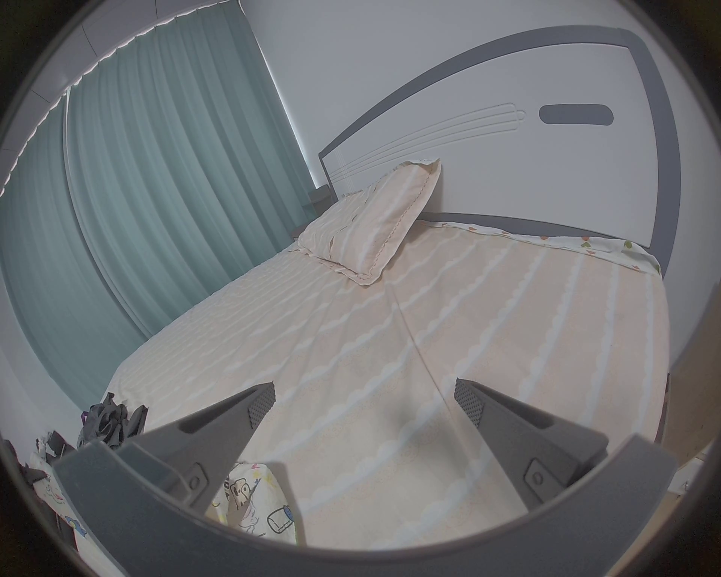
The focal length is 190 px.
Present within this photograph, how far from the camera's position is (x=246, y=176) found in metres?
1.149

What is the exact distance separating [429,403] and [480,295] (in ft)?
0.646

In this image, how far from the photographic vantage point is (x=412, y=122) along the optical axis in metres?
0.472

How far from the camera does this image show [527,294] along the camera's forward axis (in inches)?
9.90

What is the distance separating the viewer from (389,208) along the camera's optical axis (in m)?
0.500

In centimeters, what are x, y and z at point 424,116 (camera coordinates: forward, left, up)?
(42.6, -18.5, 49.1)

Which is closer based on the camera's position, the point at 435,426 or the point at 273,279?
the point at 435,426

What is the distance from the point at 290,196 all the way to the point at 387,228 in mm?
1246

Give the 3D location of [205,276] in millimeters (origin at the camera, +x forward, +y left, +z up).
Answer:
(1178, 1117, 88)

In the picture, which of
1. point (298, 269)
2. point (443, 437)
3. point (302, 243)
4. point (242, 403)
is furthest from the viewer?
point (302, 243)

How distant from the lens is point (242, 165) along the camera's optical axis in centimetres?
110.4

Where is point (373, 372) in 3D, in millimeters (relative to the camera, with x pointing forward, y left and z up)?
(250, -17, -112)

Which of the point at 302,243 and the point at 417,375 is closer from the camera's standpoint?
the point at 417,375

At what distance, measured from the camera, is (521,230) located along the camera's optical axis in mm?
386

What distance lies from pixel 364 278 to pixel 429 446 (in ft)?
1.158

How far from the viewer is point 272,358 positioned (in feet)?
1.111

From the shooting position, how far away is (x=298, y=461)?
0.173 m

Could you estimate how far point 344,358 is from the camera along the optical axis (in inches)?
11.23

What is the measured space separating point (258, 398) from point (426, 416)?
0.179 meters

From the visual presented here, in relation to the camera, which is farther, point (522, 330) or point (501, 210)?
point (501, 210)

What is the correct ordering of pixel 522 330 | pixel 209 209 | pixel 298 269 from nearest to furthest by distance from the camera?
1. pixel 522 330
2. pixel 298 269
3. pixel 209 209

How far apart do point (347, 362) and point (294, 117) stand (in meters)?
1.604

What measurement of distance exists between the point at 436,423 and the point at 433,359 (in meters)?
0.083
